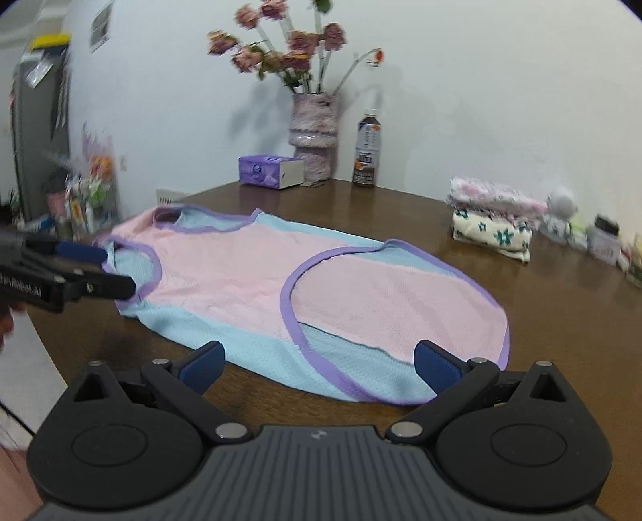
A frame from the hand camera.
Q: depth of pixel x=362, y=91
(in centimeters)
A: It's about 71 cm away.
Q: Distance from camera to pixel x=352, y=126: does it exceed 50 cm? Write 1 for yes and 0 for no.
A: 1
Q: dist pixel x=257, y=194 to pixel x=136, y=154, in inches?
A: Roughly 45 in in a straight line.
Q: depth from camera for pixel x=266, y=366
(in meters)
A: Maybe 0.22 m.
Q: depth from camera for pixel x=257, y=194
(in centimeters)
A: About 64 cm from the camera.
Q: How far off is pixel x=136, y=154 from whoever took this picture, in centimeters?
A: It's about 128 cm away.
